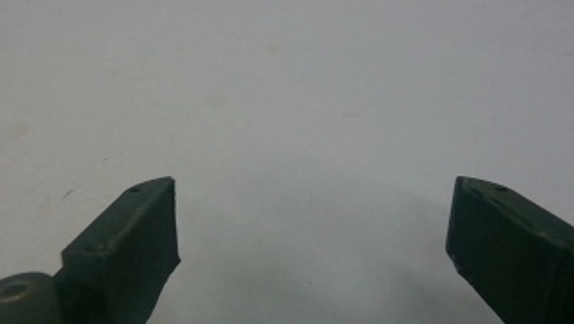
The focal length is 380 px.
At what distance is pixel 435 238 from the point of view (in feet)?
0.406

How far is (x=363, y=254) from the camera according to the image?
0.122 meters

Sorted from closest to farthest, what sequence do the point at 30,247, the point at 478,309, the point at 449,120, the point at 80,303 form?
the point at 80,303
the point at 478,309
the point at 30,247
the point at 449,120

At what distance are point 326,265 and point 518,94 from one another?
11.2 centimetres

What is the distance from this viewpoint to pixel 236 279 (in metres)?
0.120

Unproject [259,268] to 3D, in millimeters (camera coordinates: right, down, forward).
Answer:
(-9, 34, 122)

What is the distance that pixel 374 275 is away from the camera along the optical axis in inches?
4.61

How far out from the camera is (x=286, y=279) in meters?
0.119

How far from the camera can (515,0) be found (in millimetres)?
208

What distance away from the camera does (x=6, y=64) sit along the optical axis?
0.215m

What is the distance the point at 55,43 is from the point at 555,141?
26.0cm

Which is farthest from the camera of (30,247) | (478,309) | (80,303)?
(30,247)

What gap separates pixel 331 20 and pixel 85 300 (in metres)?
0.191

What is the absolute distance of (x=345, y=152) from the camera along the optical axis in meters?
0.150

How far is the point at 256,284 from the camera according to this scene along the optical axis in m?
0.118

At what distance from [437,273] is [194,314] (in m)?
0.075

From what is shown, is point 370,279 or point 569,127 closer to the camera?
point 370,279

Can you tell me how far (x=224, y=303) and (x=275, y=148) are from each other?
0.212ft

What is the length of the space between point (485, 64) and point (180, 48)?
0.152m

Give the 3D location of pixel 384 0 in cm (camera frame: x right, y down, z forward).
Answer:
(5.5, -9.1, 22.0)

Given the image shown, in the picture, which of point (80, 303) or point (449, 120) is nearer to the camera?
point (80, 303)

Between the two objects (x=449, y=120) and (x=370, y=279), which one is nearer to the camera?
(x=370, y=279)

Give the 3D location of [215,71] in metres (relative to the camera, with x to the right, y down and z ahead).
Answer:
(-0.036, -0.045, 0.192)
